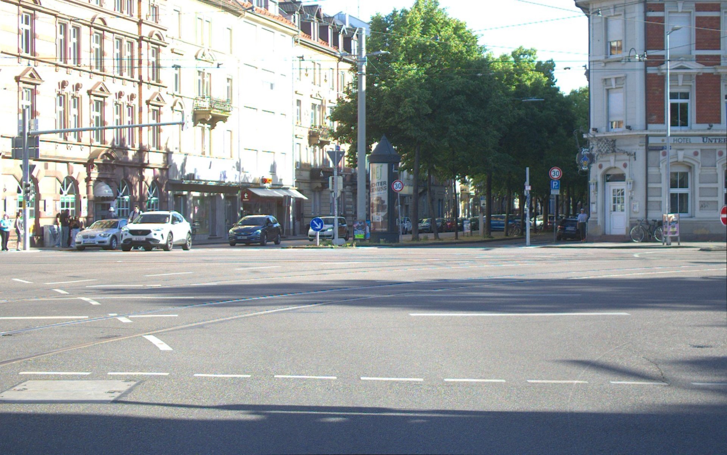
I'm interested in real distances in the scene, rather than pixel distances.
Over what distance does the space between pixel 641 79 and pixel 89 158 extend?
91.6 ft

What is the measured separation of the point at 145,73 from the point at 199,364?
207 ft

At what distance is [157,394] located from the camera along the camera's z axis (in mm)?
9713

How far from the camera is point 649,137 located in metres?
57.6

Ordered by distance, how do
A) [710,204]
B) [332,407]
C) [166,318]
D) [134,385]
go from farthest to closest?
1. [710,204]
2. [166,318]
3. [134,385]
4. [332,407]

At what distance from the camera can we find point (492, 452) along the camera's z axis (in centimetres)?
794

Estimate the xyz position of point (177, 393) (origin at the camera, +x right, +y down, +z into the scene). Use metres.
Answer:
(-1.40, 1.29, 9.88)

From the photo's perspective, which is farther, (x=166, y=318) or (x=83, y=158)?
(x=83, y=158)

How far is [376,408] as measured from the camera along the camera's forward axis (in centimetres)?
938

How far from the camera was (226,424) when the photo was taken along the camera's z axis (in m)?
8.63

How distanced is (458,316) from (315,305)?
2.41 m

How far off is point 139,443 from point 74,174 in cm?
5870

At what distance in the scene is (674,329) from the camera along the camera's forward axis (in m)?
15.4

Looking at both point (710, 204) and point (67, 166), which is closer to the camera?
point (710, 204)

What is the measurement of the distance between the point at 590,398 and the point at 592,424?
3.93 ft

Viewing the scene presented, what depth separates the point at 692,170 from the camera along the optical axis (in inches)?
2283

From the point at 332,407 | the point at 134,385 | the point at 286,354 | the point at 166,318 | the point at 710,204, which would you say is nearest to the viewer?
the point at 332,407

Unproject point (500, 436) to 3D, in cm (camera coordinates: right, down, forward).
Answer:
(91, 138, 846)

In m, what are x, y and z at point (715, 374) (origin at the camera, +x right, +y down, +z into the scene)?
(3.18, 1.35, 11.66)

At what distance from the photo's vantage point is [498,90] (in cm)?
6942

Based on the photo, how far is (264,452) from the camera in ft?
25.7

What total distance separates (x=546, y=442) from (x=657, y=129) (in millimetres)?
50688

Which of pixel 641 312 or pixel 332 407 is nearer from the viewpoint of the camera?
pixel 332 407
